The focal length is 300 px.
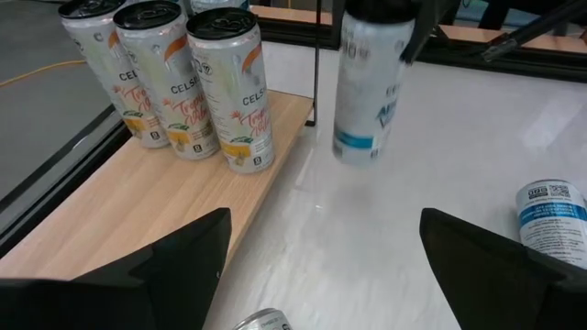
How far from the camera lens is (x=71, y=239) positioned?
0.282m

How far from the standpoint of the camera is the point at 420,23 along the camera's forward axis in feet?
0.694

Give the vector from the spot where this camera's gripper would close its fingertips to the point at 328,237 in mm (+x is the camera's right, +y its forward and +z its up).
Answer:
(26, 216, -58)

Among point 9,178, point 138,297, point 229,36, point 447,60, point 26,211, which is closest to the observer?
point 138,297

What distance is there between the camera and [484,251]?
74 millimetres

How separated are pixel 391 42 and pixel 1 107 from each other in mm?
2673

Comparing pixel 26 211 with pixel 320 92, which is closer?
pixel 26 211

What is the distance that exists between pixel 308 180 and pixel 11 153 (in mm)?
2059

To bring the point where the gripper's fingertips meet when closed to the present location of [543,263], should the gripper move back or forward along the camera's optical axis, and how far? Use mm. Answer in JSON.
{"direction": "back", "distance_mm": 45}

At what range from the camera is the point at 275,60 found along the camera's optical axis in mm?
573

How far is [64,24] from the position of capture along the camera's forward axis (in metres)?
0.250

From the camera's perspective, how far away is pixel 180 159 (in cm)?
34.4

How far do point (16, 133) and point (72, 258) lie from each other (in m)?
2.116

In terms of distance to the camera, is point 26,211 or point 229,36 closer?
point 229,36

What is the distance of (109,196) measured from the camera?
31.3cm

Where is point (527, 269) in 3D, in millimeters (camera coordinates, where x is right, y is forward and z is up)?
(49, 62, -22)

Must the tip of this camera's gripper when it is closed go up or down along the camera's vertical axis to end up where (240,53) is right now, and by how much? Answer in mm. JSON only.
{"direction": "up", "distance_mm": 105}

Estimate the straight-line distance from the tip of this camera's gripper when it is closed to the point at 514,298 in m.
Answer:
0.059

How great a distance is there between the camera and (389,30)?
206mm

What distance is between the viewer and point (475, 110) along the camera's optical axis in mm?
458

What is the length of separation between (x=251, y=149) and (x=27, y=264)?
22.9 cm

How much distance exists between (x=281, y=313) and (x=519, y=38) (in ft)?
1.814

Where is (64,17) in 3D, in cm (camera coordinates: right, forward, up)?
(-19.5, 24.7, 12.6)

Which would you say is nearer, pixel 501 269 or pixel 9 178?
pixel 501 269

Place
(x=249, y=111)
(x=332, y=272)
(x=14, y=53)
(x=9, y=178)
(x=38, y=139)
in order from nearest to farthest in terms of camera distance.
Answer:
(x=249, y=111) → (x=332, y=272) → (x=9, y=178) → (x=38, y=139) → (x=14, y=53)

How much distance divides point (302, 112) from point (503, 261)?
346mm

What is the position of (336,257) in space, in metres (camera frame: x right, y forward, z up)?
(0.042, 0.311, -0.094)
